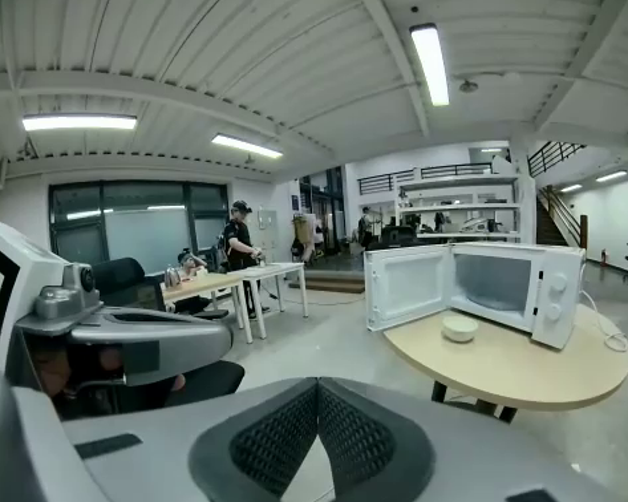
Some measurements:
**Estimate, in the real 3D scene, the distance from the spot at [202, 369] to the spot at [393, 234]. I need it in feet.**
5.3 feet.

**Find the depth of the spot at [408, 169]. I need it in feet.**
17.7 feet.

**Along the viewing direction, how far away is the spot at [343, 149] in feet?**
13.2 feet.

